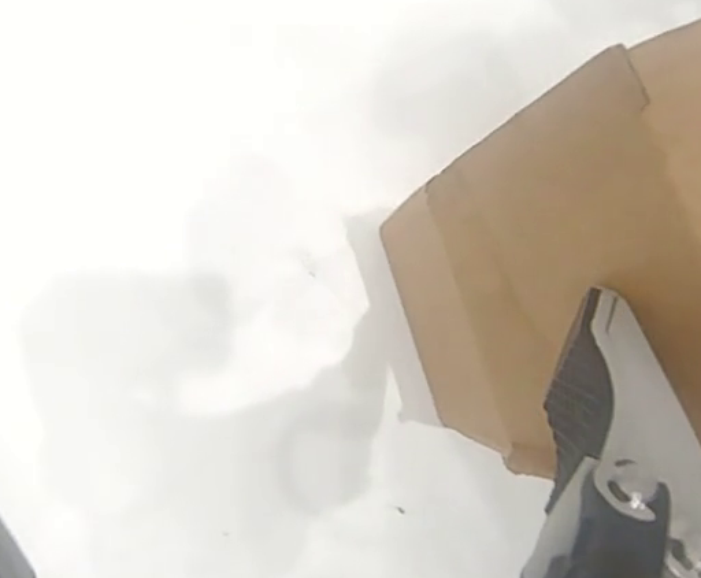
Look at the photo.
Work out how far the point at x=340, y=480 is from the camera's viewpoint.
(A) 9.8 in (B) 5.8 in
(A)
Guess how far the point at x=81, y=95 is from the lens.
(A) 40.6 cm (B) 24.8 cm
(B)
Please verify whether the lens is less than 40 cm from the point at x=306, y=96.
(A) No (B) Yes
(B)
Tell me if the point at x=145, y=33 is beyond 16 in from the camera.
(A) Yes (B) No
(B)
